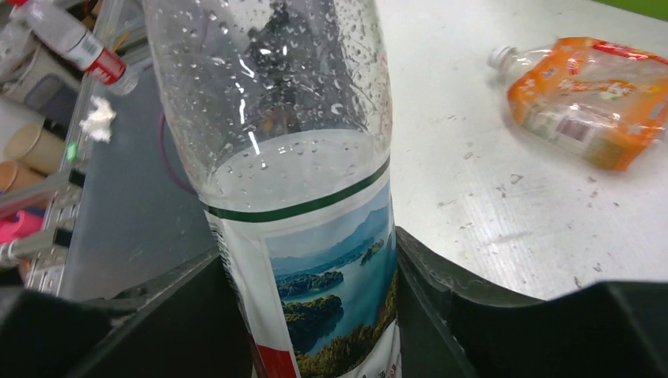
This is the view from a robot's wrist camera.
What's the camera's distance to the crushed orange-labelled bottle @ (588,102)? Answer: ~13.4 in
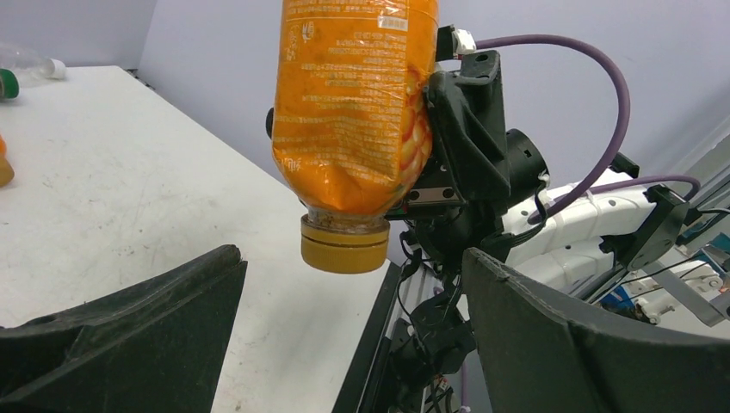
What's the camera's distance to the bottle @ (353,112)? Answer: ~5.3 in
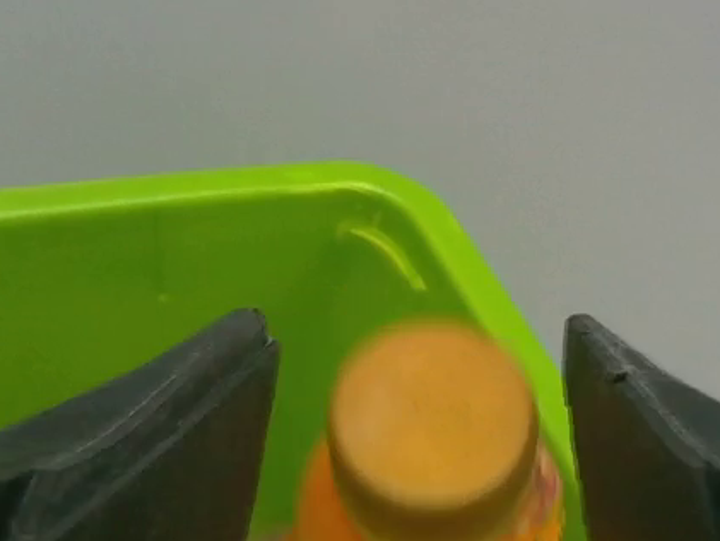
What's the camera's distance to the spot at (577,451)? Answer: ~5.1 in
